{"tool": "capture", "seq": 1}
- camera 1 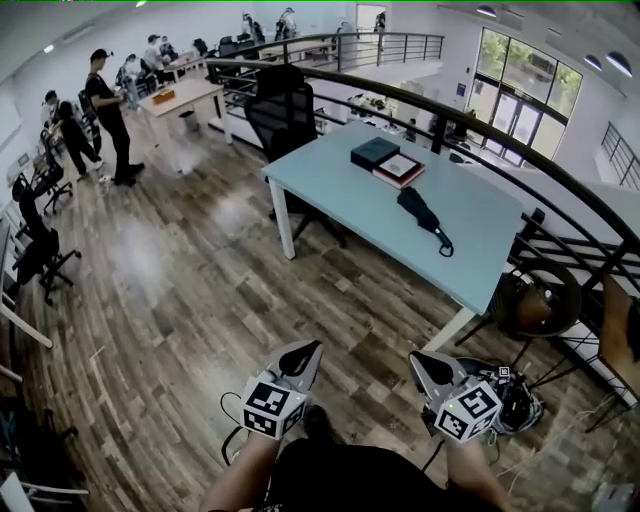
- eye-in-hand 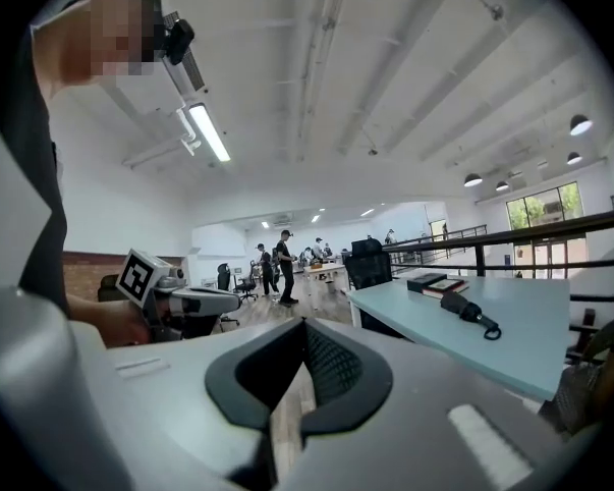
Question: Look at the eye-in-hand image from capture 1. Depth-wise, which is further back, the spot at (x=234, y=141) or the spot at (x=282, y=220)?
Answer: The spot at (x=282, y=220)

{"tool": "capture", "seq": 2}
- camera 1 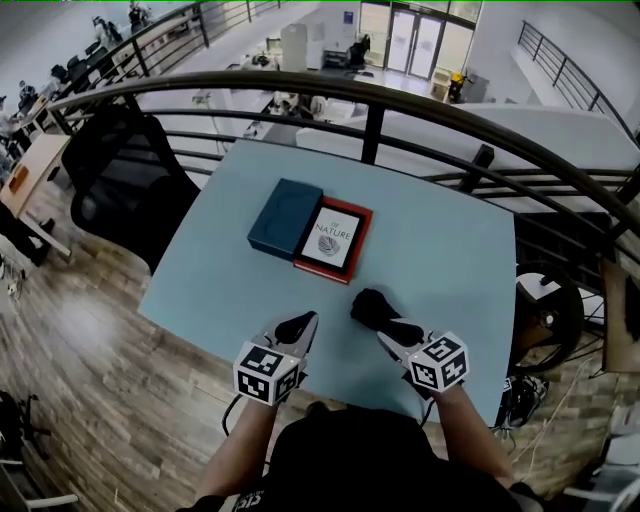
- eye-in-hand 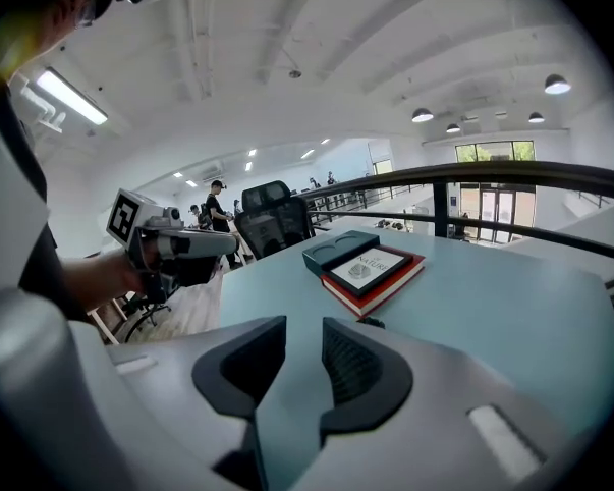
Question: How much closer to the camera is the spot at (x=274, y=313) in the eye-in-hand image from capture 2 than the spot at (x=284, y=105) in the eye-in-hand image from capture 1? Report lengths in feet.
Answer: 5.2 feet

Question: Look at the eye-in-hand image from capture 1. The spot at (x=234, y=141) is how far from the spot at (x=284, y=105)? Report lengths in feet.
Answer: 3.9 feet

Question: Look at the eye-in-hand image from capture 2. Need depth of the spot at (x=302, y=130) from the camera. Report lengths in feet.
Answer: 9.4 feet

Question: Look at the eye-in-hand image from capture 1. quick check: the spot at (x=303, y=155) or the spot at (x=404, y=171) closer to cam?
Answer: The spot at (x=303, y=155)

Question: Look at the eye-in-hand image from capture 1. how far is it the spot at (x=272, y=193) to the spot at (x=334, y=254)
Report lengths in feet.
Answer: 10.2 feet

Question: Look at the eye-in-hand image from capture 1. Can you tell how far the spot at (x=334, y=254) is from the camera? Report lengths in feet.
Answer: 17.8 feet

